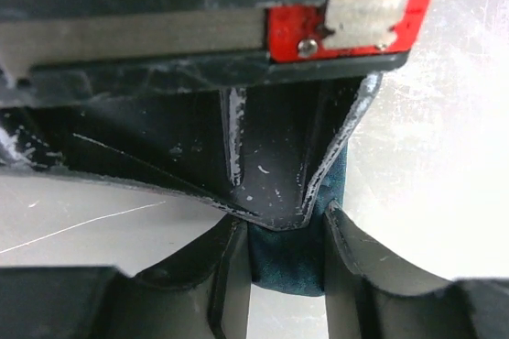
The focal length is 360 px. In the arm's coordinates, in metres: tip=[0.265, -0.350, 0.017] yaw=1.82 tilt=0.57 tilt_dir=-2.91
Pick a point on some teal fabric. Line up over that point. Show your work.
Teal fabric: pixel (286, 260)
Where the gripper would land: (287, 206)
Error right in the picture ≈ -0.001 m
Error up in the picture ≈ -0.014 m
Picture right, in the arm's axes = (cos(yaw), sin(yaw)) = (cos(1.82), sin(1.82)) = (-0.247, 0.969)
Picture up, in the arm's axes = (-sin(yaw), cos(yaw)) = (-0.969, -0.247)
Move = error right * picture right + error up * picture up = -0.001 * (-0.247, 0.969) + (-0.014) * (-0.969, -0.247) = (0.014, 0.002) m
Target = tip + move = (0.265, -0.350) + (0.014, 0.002) = (0.279, -0.348) m
Distance to move = sqrt(0.014^2 + 0.002^2) = 0.014 m
Lined up before the move (within 0.02 m)? 0.014 < 0.02, so yes
